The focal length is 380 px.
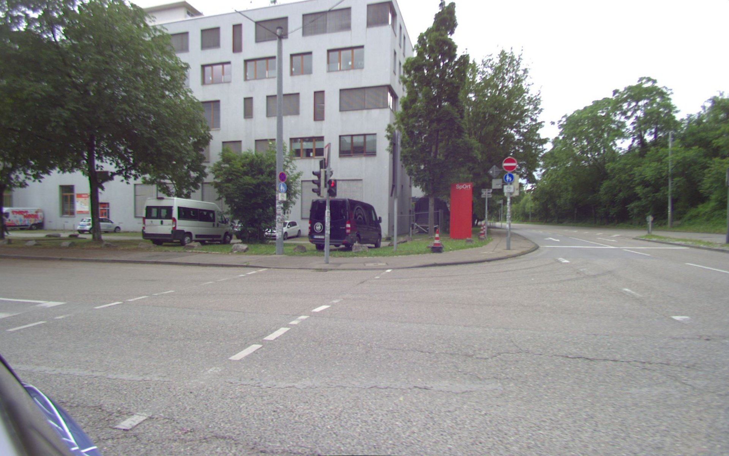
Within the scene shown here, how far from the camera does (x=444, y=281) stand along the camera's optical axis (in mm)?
9753

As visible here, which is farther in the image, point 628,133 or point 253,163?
point 628,133

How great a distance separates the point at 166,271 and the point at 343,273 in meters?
6.32

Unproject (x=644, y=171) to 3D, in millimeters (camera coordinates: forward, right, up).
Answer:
(42636, 32119, 6091)

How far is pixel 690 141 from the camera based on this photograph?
39.3 metres

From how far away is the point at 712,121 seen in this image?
41179 millimetres

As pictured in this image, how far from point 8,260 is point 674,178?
55309 millimetres

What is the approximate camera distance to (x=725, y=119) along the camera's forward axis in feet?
130

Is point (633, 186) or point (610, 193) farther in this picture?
point (610, 193)

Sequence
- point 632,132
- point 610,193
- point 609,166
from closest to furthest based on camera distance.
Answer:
point 632,132 → point 609,166 → point 610,193

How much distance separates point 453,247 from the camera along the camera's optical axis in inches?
708

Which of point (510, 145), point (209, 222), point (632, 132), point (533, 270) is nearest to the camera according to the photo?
point (533, 270)

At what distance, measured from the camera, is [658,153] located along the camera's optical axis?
41.5m

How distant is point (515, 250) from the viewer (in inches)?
664

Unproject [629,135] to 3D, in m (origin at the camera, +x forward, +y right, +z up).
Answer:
(44.27, 31.59, 10.31)

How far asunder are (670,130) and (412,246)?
1608 inches

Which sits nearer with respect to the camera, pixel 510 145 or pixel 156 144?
pixel 156 144

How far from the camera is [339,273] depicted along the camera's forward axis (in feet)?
39.3

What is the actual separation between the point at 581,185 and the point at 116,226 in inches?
2478

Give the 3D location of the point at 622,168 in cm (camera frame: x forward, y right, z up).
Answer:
(4543, 3161, 679)

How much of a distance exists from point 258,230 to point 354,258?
8.72m

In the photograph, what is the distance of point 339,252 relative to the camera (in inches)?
657

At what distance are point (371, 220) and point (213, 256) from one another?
25.2ft
